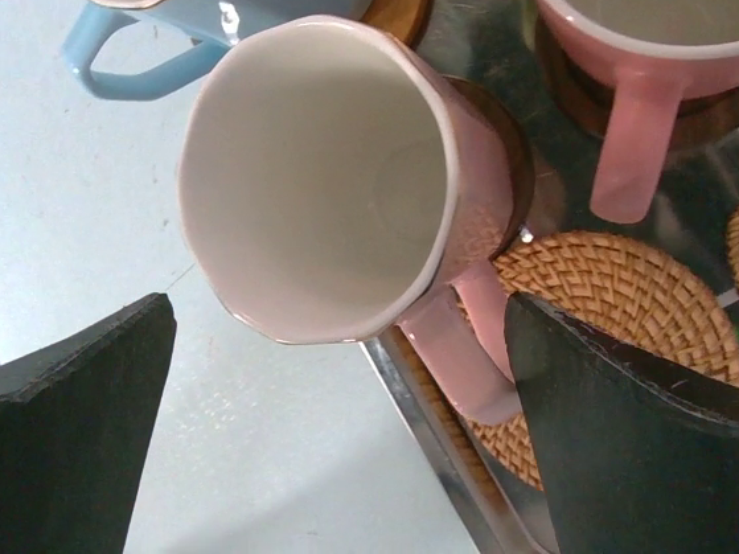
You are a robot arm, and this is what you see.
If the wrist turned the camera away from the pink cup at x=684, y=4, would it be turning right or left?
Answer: left
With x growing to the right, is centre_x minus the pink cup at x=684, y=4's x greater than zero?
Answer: no
